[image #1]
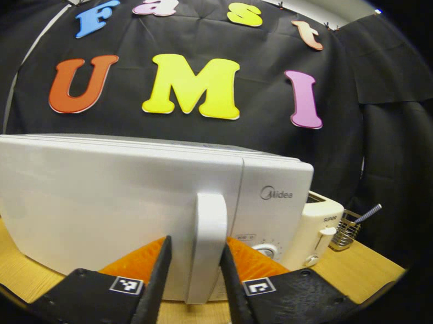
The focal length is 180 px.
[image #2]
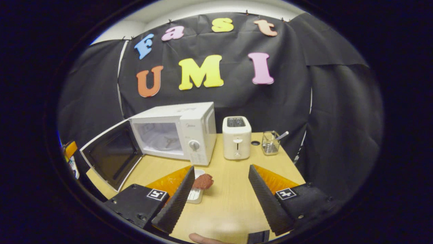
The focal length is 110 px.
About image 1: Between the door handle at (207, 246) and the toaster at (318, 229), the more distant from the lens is the toaster.
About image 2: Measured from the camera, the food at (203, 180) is 25.5 centimetres away.
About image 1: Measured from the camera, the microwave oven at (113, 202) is 12.1 centimetres away.
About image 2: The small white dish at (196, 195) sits 25.1 centimetres from the camera.
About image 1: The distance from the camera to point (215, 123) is 56.4 centimetres.
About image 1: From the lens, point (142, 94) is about 50.8 centimetres away.
